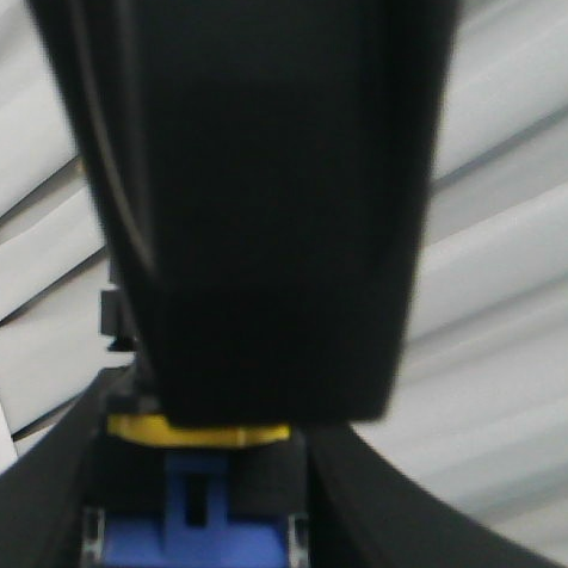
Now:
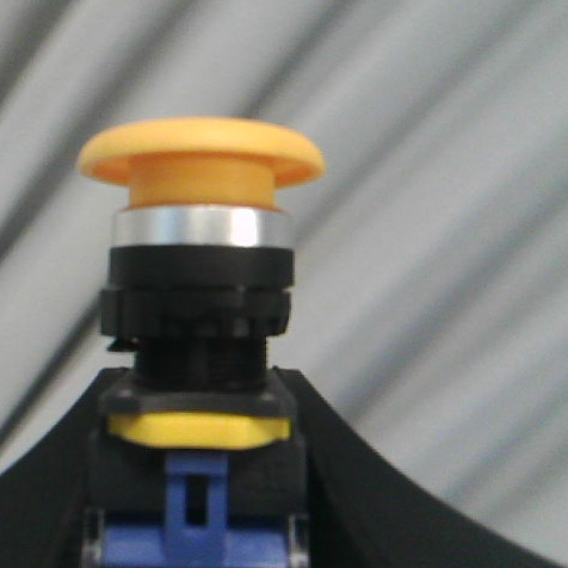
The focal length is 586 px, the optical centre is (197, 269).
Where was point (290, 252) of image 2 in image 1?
moved
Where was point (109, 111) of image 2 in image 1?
hidden
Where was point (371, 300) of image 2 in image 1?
out of view
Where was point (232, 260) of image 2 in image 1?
moved
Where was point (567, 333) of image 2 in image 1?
out of view
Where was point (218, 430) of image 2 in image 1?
moved
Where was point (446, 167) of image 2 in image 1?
out of view
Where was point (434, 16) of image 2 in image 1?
out of view
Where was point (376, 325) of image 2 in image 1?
out of view
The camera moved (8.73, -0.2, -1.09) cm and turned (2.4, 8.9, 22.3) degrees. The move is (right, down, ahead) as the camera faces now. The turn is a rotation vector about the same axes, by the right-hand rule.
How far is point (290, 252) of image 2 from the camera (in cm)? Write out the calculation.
In image 1: it moved, so can't triangulate
Depth ≈ 9.3 cm
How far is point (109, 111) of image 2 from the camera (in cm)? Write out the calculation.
In image 1: hidden, so can't triangulate
Depth ≈ 55.7 cm
